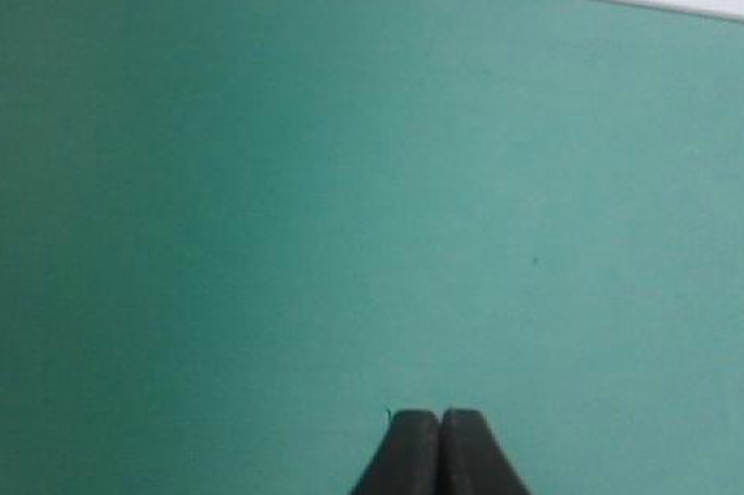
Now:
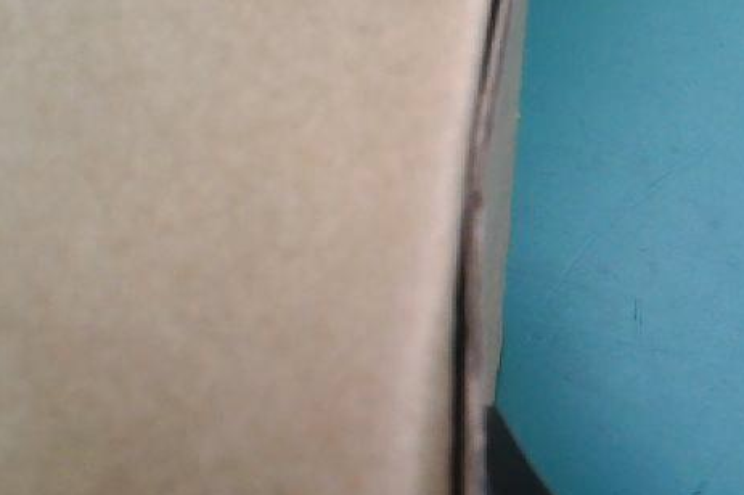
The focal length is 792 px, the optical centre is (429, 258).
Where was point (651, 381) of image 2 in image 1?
out of view
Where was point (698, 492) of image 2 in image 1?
out of view
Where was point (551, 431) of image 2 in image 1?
out of view
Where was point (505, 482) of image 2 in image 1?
on the gripper
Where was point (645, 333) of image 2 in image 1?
out of view
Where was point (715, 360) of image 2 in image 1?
out of view
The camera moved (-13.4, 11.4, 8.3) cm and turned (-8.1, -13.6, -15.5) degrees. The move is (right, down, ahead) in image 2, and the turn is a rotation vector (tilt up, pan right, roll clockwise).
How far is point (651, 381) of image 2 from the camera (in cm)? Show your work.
In image 1: out of view, so can't triangulate
Depth by eye ≈ 24.1 cm
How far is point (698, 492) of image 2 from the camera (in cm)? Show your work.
In image 1: out of view, so can't triangulate
Depth by eye ≈ 23.2 cm
